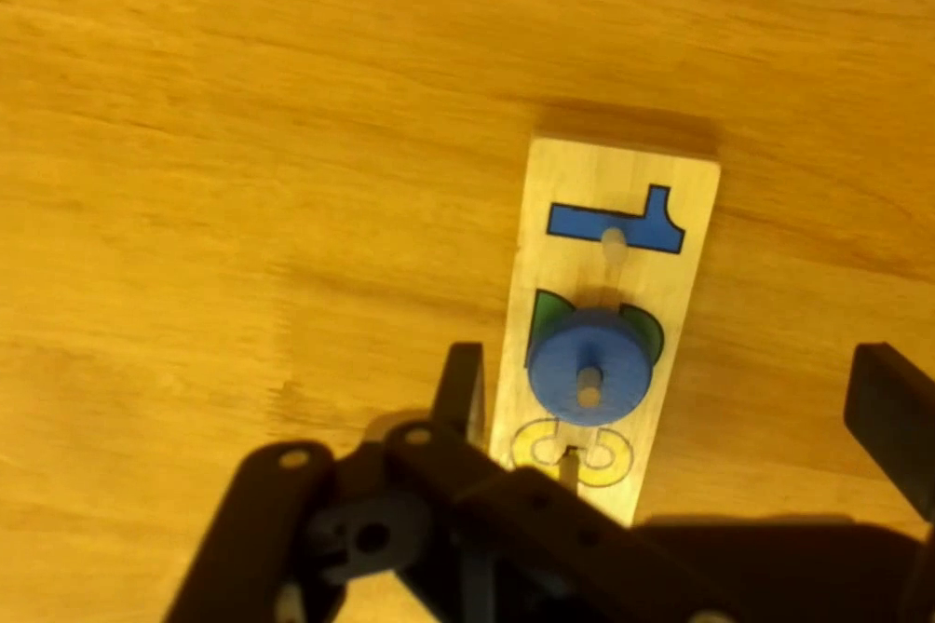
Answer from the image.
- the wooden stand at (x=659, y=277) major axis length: 10.8 centimetres
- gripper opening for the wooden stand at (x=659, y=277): 5.3 centimetres
